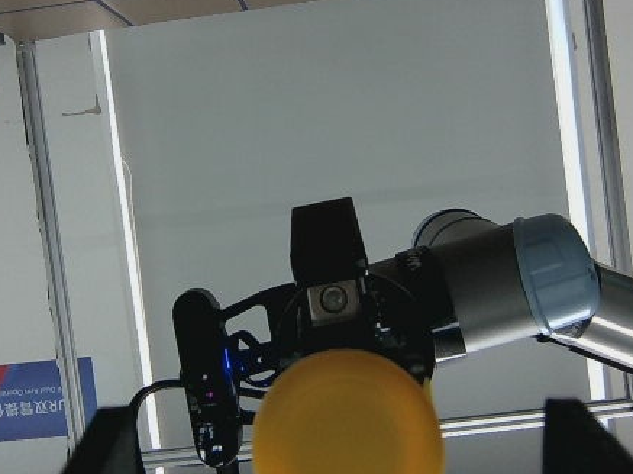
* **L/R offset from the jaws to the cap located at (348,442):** 0.4 centimetres to the right
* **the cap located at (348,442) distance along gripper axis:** 1.1 centimetres
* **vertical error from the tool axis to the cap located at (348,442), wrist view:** 1.2 centimetres down
